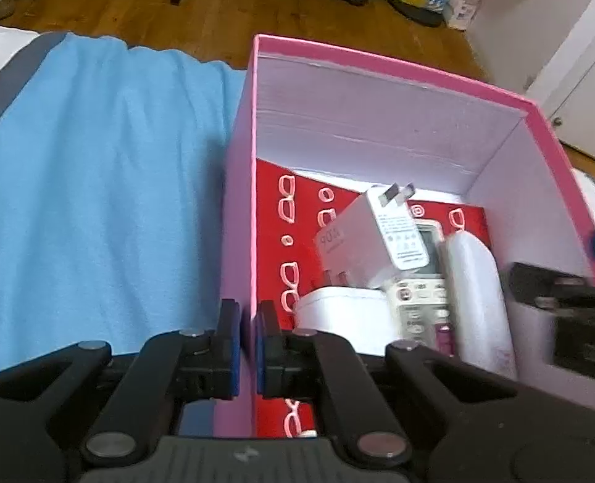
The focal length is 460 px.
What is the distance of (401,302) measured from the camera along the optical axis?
0.869ft

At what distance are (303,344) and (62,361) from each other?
0.054 m

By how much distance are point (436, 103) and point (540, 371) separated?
0.593 ft

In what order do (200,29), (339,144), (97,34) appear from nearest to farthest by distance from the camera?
(339,144)
(97,34)
(200,29)

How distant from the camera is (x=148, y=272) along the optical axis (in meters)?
0.257

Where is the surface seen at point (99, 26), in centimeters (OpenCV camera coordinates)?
(-47.4, -52.1, 96.1)

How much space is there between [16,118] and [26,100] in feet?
0.068

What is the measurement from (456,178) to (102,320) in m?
0.266

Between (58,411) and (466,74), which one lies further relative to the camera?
(466,74)

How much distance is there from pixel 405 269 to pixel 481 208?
0.478ft

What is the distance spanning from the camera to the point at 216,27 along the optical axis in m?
1.092

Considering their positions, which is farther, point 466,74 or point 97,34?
point 466,74

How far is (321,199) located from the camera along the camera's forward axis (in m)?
0.295

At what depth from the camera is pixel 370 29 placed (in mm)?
1323

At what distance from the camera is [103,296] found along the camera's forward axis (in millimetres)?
241

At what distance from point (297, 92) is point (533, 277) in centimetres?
16.7

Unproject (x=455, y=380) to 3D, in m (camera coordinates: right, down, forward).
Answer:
(0.031, 0.027, 0.083)

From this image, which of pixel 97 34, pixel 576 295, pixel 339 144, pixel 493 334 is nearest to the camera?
pixel 576 295

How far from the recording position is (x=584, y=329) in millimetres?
150

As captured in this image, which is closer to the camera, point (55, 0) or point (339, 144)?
point (339, 144)

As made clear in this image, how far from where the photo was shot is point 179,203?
286mm

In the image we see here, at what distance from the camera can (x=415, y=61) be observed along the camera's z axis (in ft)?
4.317

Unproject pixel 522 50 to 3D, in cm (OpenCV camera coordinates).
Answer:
(72.8, -58.0, 124.6)
